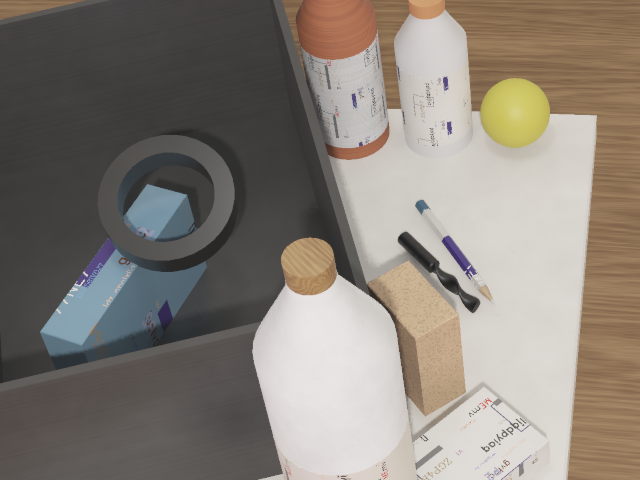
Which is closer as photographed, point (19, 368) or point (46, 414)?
point (46, 414)

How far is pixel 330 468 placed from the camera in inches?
35.94

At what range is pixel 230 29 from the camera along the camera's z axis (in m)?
1.297

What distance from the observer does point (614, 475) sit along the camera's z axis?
6.320 ft

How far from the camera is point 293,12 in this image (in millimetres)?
2655

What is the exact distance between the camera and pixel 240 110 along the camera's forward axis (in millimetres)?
1366

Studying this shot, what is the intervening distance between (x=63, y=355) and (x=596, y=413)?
1052 mm

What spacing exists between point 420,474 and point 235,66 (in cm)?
44.7

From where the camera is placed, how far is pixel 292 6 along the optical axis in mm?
2667

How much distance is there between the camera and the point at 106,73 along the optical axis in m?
1.305

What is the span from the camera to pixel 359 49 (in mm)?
1238

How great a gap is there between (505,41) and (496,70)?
0.247ft

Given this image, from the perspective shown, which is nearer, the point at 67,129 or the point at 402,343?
the point at 402,343

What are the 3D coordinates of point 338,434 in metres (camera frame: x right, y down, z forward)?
(0.011, 0.117, 0.886)

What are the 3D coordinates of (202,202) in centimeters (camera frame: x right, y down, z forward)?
(-10.4, -3.3, 130.9)

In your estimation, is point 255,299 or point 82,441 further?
point 255,299

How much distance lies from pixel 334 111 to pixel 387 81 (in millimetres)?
1228

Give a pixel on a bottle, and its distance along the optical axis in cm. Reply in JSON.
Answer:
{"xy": [332, 375], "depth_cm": 85.6}
